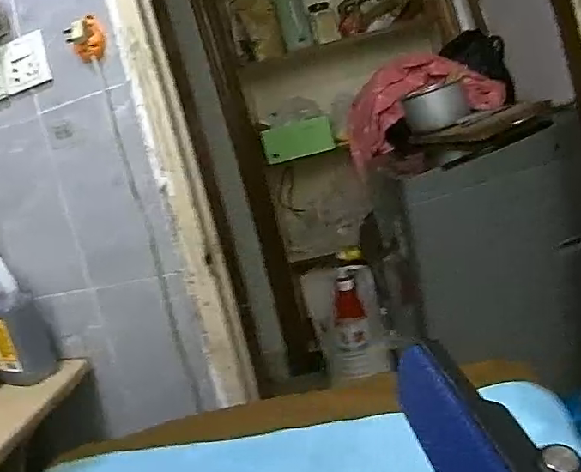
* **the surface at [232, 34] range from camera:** 193.6 centimetres
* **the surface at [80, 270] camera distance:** 80.8 centimetres
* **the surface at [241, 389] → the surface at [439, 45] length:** 154.3 centimetres
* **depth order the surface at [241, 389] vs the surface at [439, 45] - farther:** the surface at [439, 45]
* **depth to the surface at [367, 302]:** 178.7 centimetres
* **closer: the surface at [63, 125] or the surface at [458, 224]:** the surface at [63, 125]
